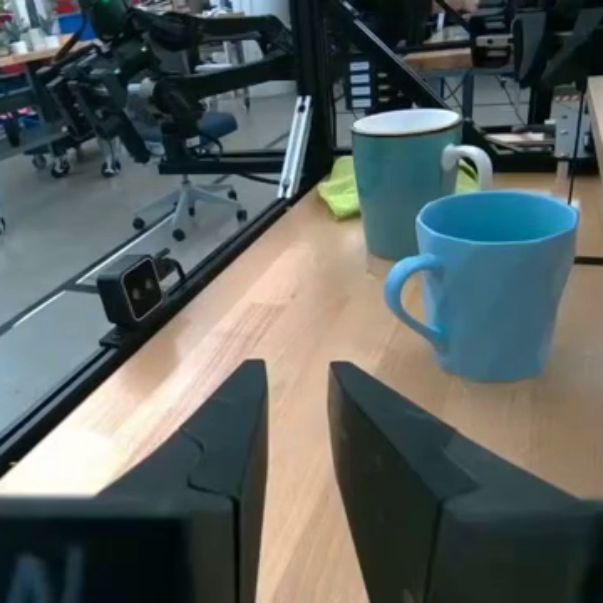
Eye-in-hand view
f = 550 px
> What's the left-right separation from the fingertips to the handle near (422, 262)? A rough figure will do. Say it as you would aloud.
Right: nine centimetres.
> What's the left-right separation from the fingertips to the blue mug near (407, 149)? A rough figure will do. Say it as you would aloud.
Right: twelve centimetres.
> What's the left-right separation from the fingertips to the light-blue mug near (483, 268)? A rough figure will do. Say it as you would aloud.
Right: twelve centimetres.
